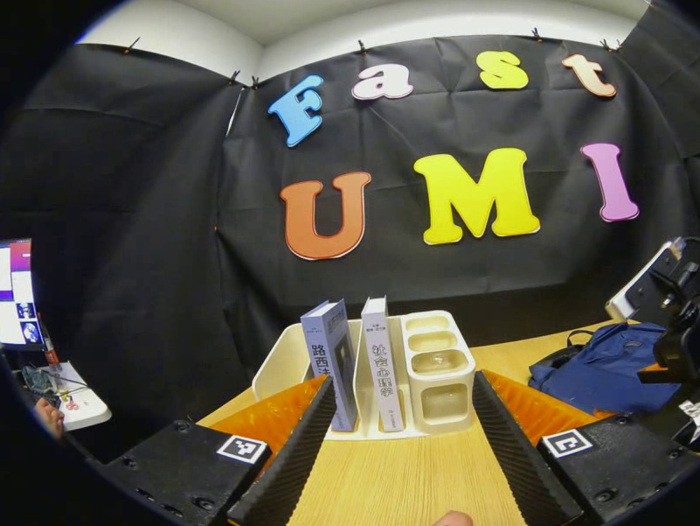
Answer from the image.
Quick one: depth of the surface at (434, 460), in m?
0.266 metres

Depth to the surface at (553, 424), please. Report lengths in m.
0.066 metres

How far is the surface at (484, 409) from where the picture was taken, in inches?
4.1 inches

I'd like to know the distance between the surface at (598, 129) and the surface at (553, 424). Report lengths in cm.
97.4 centimetres

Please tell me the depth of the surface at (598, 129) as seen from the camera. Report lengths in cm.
49.5 centimetres

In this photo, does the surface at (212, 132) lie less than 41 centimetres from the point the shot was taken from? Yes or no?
no

